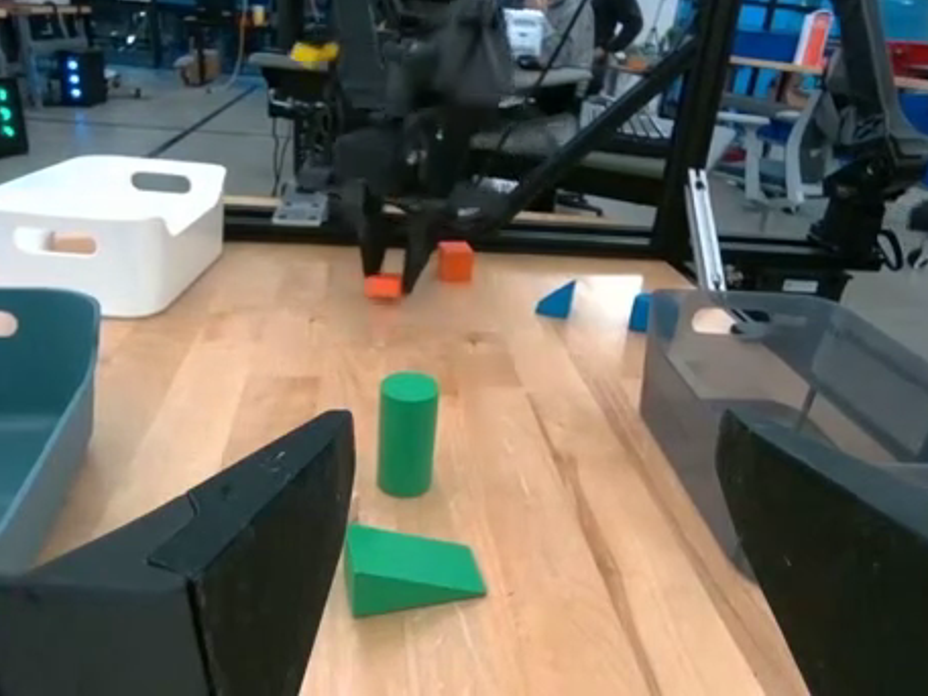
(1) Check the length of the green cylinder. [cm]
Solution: 6.4 centimeters.
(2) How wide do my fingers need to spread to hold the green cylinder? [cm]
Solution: 2.9 centimeters.
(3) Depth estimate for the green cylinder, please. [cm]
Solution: 32.9 centimeters.
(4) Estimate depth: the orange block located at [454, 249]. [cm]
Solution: 63.3 centimeters.
